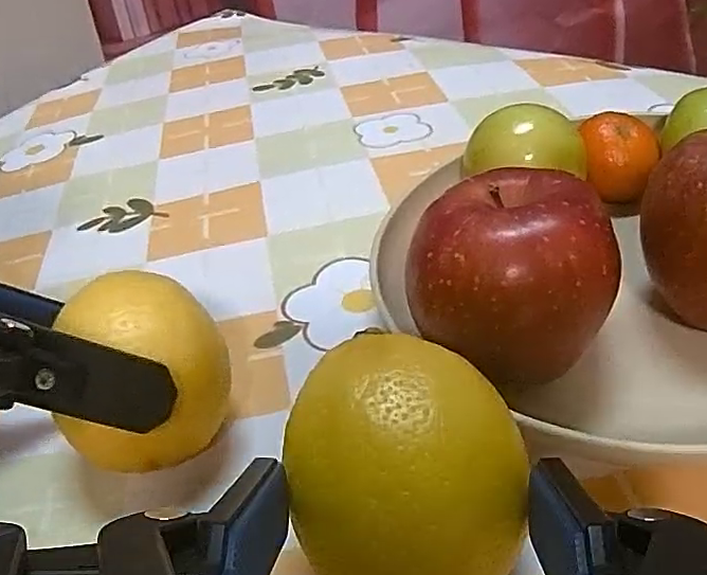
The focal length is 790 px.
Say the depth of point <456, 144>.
Looks like 386 mm.
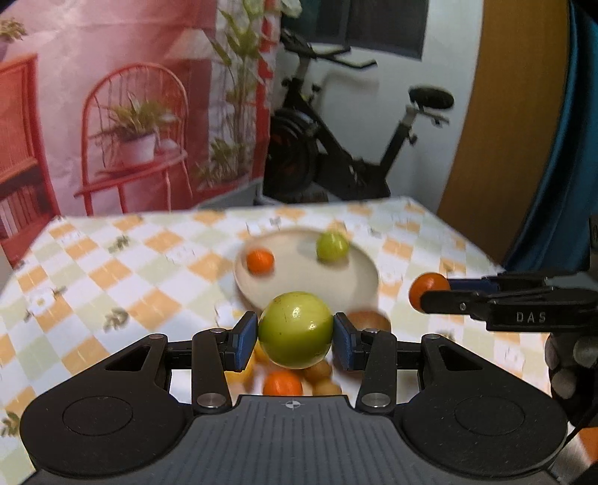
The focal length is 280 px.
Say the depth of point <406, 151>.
Looks like 1367 mm.
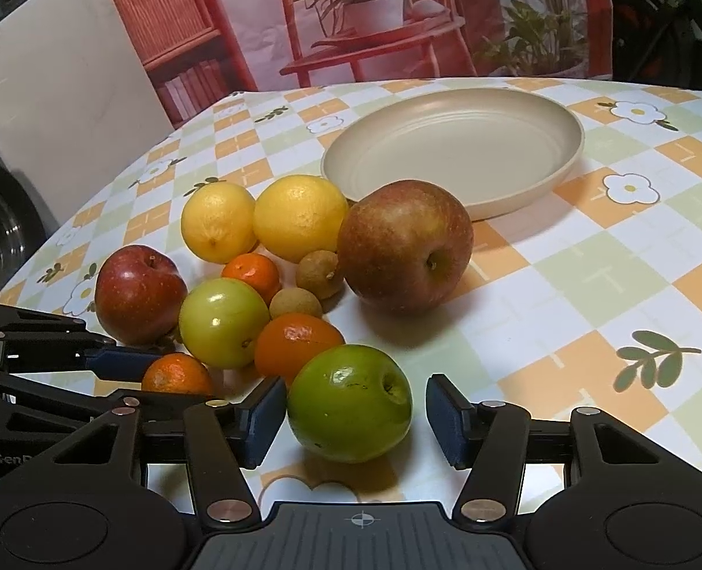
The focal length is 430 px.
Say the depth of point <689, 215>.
Looks like 208 mm.
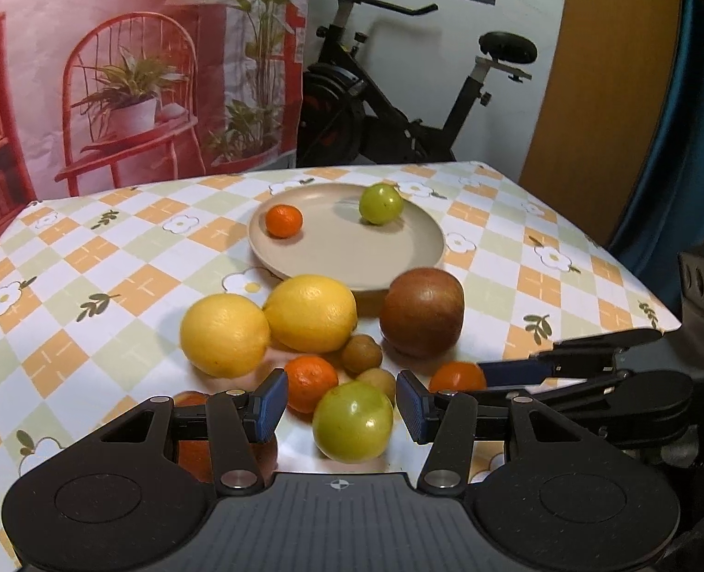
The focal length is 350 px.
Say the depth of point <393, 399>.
Looks like 211 mm.
